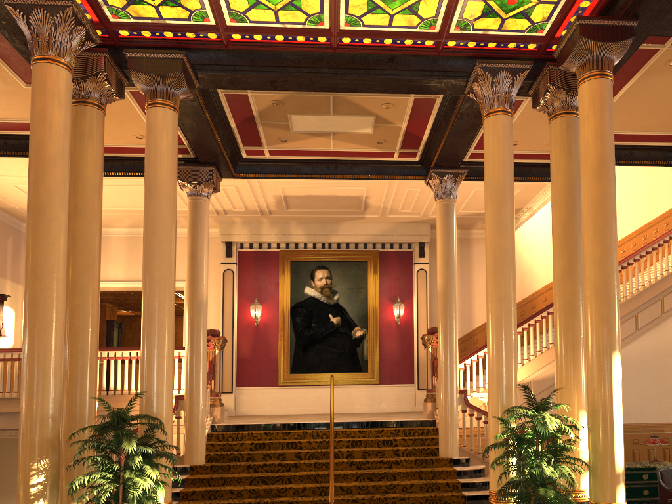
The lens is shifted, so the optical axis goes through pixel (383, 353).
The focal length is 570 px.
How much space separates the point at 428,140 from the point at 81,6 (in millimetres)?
5175

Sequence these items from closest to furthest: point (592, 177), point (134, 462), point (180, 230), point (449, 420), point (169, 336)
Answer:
point (134, 462)
point (592, 177)
point (169, 336)
point (449, 420)
point (180, 230)

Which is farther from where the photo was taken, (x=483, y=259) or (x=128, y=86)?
(x=483, y=259)

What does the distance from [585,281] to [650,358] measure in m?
6.47

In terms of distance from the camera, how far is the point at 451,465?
9571mm

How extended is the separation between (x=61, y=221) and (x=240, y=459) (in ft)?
16.8

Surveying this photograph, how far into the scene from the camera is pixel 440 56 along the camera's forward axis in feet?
22.7

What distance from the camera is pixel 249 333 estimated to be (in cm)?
1436

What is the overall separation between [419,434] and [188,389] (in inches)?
163

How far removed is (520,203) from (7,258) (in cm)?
1191

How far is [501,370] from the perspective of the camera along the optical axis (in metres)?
6.56

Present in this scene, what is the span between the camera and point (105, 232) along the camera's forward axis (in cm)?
1445

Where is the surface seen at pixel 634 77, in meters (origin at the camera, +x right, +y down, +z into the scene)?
(3.33, -3.68, 7.61)

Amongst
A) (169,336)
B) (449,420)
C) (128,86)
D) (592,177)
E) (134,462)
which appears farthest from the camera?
(449,420)

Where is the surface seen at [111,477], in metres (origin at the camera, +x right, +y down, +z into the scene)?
(-2.54, 1.17, 5.40)

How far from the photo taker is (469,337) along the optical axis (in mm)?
15049

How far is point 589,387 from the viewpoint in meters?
5.91

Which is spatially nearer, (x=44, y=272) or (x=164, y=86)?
(x=44, y=272)

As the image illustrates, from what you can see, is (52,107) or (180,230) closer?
(52,107)

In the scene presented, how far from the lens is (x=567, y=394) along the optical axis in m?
6.63

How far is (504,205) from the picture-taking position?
668cm

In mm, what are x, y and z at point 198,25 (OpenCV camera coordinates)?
(-2075, -3644, 6331)

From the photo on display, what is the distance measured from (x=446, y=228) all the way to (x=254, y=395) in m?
6.89
